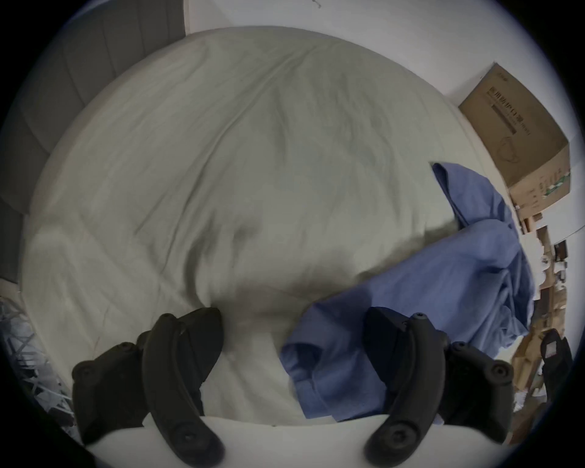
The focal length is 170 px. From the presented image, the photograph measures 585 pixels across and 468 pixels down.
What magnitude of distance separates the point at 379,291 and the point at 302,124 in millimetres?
136

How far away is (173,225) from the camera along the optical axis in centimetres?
8.7

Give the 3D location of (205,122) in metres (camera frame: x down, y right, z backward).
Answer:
(-0.089, -0.070, -0.108)

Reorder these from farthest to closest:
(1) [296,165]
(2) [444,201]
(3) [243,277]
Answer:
(2) [444,201] > (1) [296,165] > (3) [243,277]

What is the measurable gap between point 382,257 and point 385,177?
6.5 cm

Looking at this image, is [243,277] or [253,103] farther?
[253,103]

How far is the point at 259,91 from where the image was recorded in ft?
0.42

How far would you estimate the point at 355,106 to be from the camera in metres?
0.14

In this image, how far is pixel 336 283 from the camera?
0.09 metres

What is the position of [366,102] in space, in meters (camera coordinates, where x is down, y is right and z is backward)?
(-0.155, 0.086, -0.152)

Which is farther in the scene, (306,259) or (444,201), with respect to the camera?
(444,201)

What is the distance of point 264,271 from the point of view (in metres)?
0.09

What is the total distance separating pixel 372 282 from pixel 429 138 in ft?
0.72

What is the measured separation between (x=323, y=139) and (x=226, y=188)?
81 mm

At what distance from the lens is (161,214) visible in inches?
3.49

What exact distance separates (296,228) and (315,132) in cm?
8.3

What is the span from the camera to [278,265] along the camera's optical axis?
9.0cm

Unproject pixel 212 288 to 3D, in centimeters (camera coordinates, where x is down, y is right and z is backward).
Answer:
(2.8, -4.2, -8.2)

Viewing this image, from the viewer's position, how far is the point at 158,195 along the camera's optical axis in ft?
0.30

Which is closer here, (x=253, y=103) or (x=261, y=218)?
(x=261, y=218)

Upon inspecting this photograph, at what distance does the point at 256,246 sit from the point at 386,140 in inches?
5.99

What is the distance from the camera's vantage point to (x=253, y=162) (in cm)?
10.4

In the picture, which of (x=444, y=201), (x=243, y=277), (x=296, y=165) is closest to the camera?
(x=243, y=277)
